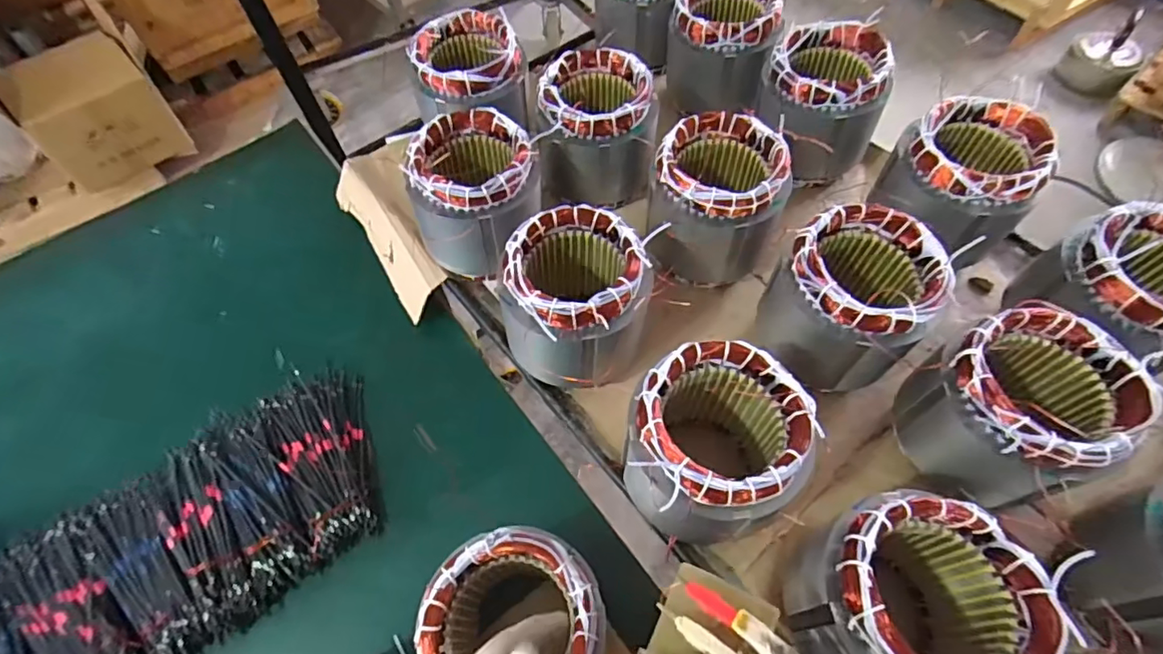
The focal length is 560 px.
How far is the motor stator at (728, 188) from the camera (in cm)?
66.5
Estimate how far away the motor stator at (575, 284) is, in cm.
59.6
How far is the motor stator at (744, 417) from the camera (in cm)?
50.1
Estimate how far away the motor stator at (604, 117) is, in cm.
74.2
